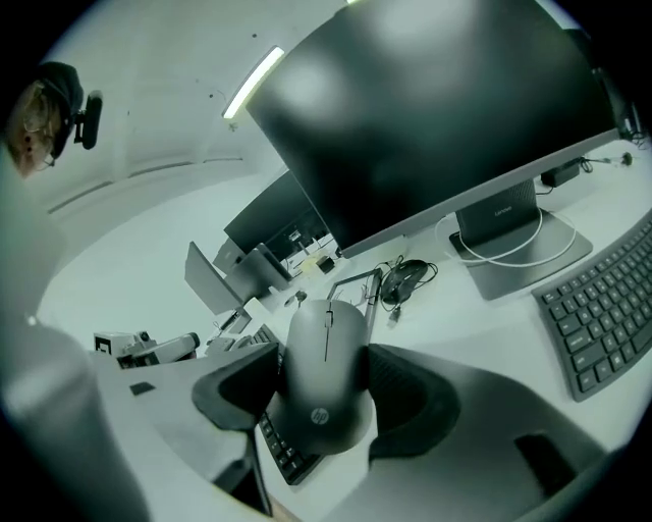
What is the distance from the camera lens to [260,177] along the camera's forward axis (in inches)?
125.68

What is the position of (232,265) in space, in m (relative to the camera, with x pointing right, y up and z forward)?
(-0.697, -0.001, 1.063)

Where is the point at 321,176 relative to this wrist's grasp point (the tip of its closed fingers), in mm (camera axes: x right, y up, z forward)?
(2, 172, 84)

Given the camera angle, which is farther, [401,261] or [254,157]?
[254,157]

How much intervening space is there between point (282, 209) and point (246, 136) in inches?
136.68

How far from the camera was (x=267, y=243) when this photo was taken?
2.744 ft

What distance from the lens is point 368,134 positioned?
141 mm

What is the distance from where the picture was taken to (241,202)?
8.355 feet

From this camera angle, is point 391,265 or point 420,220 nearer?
point 420,220

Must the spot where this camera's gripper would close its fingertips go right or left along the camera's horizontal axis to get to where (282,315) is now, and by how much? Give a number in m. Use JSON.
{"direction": "left", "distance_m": 0.148}

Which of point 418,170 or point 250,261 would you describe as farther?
point 250,261

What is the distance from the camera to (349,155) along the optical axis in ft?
0.533

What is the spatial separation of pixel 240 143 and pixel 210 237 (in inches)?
99.08

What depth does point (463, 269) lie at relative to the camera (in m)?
0.210

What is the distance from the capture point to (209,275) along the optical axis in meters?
0.549

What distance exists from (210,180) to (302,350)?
3361mm

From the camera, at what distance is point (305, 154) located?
18.3cm

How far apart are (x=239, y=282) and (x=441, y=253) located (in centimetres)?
95.5

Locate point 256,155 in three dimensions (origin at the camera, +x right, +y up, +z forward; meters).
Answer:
(-1.591, 2.543, 2.947)

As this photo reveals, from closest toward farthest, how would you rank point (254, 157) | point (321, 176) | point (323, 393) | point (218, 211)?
1. point (323, 393)
2. point (321, 176)
3. point (218, 211)
4. point (254, 157)

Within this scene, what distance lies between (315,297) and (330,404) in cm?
38.7

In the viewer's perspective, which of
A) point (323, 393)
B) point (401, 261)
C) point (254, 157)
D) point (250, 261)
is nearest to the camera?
point (323, 393)

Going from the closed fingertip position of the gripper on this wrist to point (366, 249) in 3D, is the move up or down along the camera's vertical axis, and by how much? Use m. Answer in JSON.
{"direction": "up", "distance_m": 0.076}

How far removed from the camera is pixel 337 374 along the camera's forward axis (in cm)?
8.1

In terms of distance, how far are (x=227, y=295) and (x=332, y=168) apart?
611mm

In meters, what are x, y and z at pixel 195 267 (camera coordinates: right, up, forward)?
(-0.595, -0.010, 0.583)

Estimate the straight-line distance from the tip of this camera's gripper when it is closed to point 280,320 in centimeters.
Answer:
46.1
